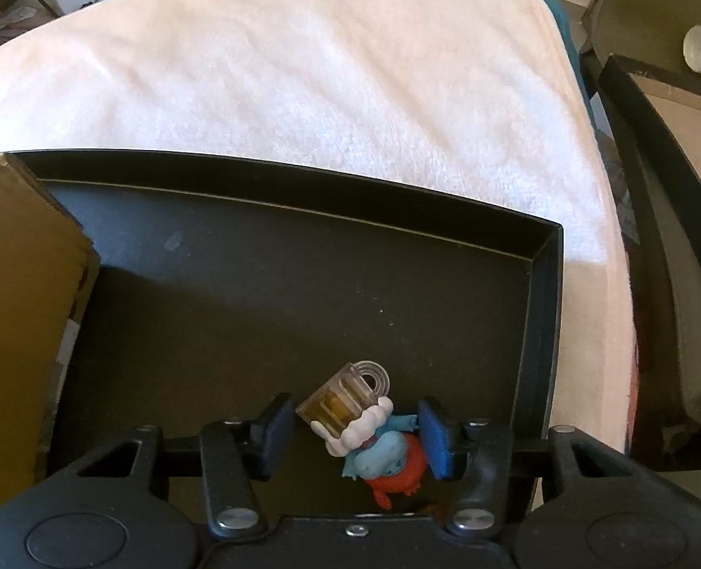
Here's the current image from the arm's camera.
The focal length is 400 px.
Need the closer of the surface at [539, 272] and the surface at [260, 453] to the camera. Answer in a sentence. Of the surface at [539, 272] and the surface at [260, 453], the lower depth value goes to the surface at [260, 453].
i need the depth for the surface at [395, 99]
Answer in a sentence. The estimated depth of the surface at [395, 99] from the camera is 21.7cm.
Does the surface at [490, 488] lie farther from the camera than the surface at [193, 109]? Nope
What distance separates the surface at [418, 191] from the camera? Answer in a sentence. The distance from the camera to the surface at [418, 191] is 16.1cm.
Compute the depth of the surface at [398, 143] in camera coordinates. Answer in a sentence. The distance between the lens and the surface at [398, 143] is 20.4cm.
